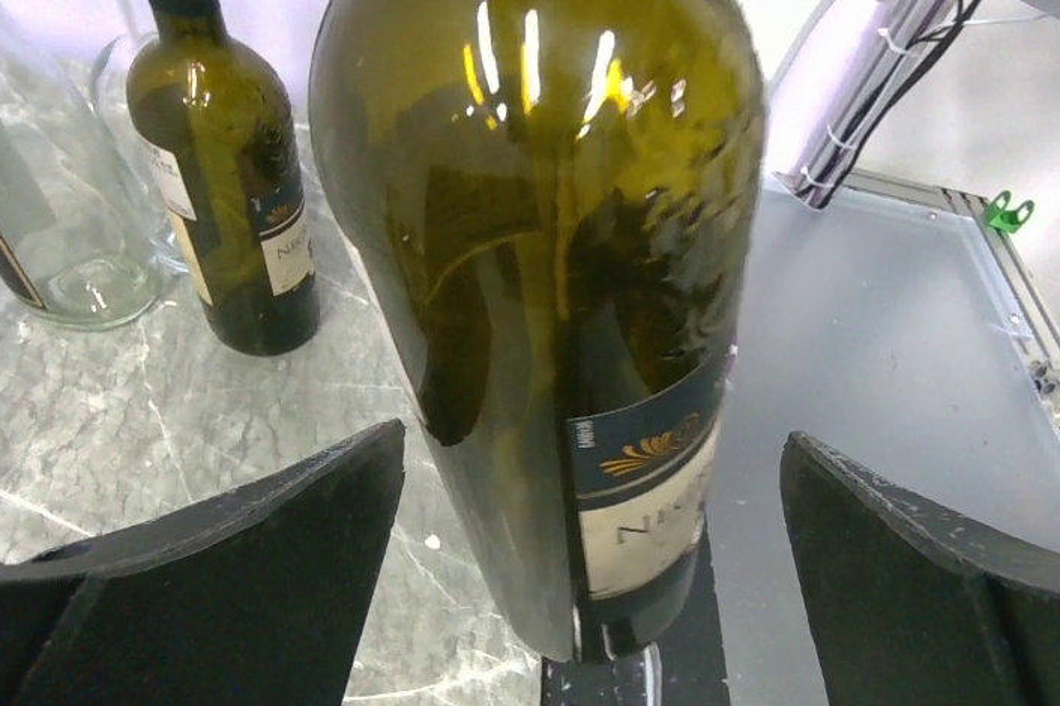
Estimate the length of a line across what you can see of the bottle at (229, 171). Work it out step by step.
True size ≈ 7.2 cm
Edges: (163, 196), (294, 148)
Size in the image = √((294 − 163)² + (196 − 148)²) = 140 px
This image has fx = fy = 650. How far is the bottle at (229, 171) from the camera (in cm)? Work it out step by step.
Depth = focal length × true size / size in the image = 650 × 7.2 / 140 = 33.4 cm
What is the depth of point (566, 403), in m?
0.108
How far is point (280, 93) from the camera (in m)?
0.342
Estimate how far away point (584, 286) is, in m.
0.090
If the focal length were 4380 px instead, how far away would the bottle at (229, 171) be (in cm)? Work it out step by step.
Depth = focal length × true size / size in the image = 4380 × 7.2 / 140 = 225.3 cm
